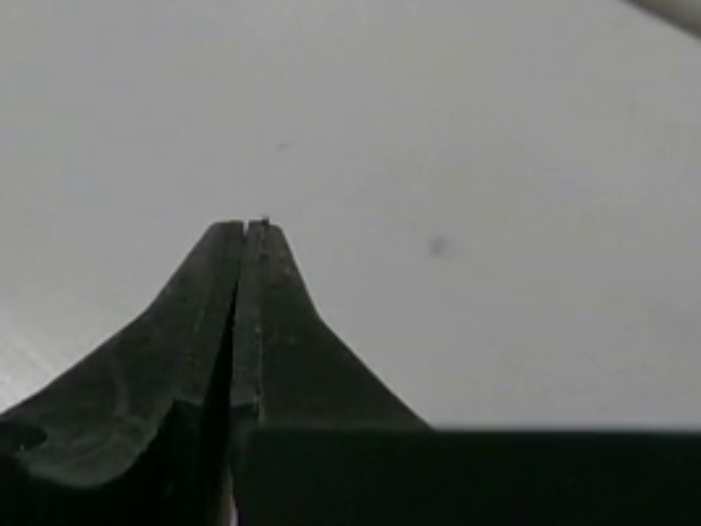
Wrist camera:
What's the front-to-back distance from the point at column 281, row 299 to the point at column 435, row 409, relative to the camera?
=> Around 11 inches.
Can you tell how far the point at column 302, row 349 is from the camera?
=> Around 4 inches.
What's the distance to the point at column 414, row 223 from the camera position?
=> Around 17 inches.
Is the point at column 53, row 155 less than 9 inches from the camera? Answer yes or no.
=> No.
